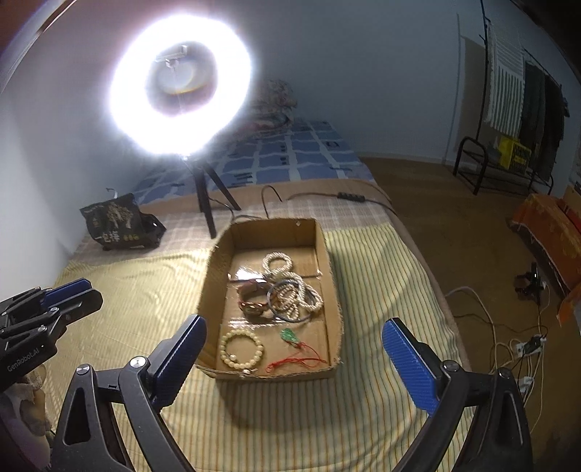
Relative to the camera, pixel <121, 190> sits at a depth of 737mm.
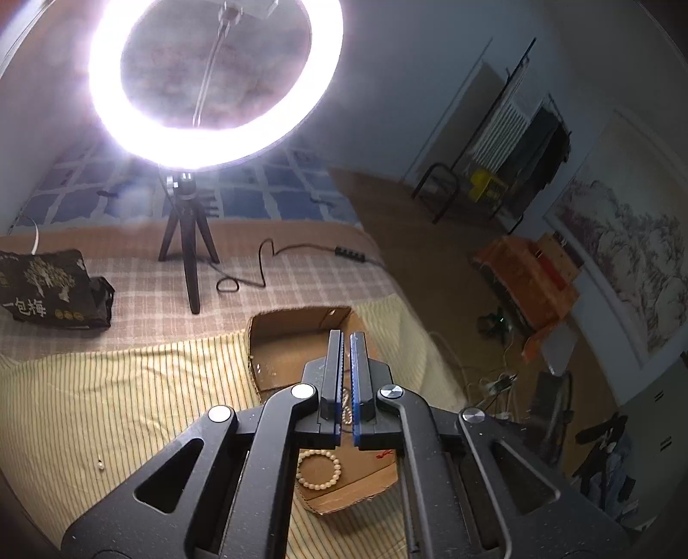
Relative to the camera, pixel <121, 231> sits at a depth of 369mm.
